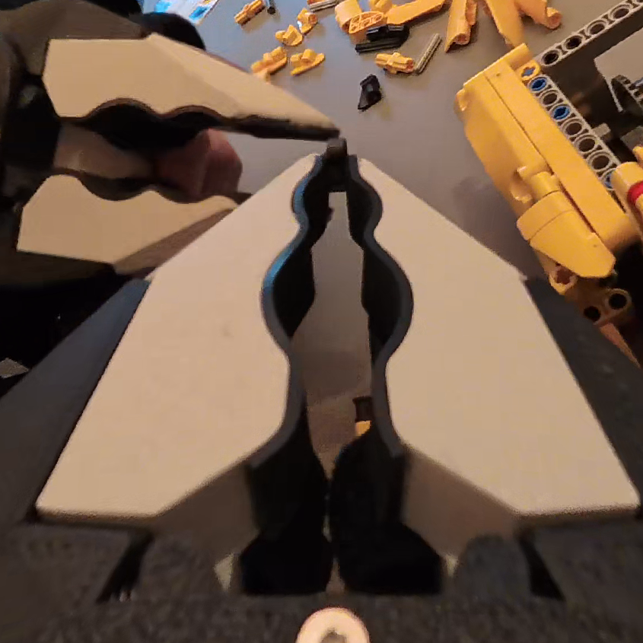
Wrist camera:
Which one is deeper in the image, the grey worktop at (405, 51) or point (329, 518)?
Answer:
The grey worktop at (405, 51)
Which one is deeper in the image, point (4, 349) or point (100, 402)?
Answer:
Point (4, 349)
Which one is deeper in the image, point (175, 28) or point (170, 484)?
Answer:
Point (175, 28)
